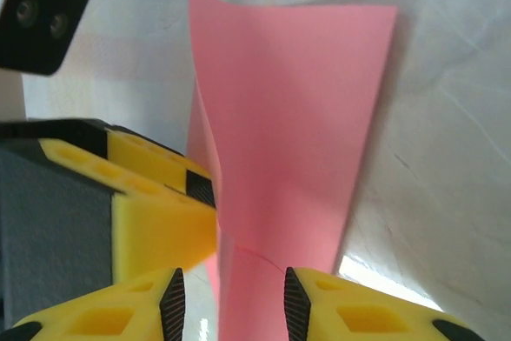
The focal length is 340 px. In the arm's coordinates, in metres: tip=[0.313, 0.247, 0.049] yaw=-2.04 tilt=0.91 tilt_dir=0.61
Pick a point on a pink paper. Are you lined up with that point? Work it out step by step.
Pink paper: at (289, 76)
Spot straight below the gripper: (318, 250)
Error right in the image ≈ -0.011 m
Error up in the image ≈ 0.061 m
Image right, in the arm's axes = (cos(yaw), sin(yaw)) = (cos(-2.04), sin(-2.04)) = (-0.452, -0.892)
Image up, in the arm's axes = (-sin(yaw), cos(yaw)) = (0.892, -0.452)
Move = error right × image right + error up × image up = -0.011 × (-0.452, -0.892) + 0.061 × (0.892, -0.452) = (0.059, -0.018) m
Goal = tip + move = (0.313, 0.247) + (0.059, -0.018) = (0.372, 0.229) m
Length of the move = √(0.059² + (-0.018)²) = 0.062 m
Lined up (within 0.02 m)? 0.062 ≥ 0.02, so no
